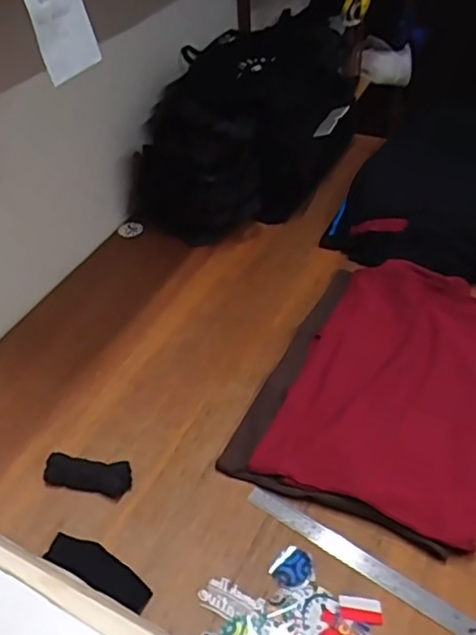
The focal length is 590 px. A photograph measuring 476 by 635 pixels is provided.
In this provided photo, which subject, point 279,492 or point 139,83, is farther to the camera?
point 139,83

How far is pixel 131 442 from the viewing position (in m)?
0.943

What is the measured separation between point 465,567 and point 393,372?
0.390m

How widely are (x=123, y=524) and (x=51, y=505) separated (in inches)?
4.60

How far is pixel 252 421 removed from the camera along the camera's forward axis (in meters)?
0.938

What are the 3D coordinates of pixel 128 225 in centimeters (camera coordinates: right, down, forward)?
(-26.0, -21.9, 138.8)

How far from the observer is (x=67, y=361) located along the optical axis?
41.71 inches

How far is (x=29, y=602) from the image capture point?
59.6 cm

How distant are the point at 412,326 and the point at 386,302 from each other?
73 millimetres

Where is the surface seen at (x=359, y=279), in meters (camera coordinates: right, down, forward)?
(0.233, -0.072, 1.141)

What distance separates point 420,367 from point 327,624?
20.80 inches

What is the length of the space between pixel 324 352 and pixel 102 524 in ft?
1.615

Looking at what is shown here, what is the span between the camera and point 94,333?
43.69 inches

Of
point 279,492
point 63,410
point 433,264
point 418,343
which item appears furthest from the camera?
point 433,264

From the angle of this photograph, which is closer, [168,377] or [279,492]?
[279,492]

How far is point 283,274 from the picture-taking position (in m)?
1.221

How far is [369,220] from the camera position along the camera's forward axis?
121.6 cm

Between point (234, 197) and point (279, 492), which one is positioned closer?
point (279, 492)

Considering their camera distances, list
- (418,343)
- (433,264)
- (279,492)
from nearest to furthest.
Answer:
(279,492), (418,343), (433,264)

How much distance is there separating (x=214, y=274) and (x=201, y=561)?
59.8 cm

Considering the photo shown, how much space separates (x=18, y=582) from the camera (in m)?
0.608

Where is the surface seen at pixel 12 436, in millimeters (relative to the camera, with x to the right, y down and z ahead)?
(-384, 203, 993)

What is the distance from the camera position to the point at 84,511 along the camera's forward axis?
0.850 meters
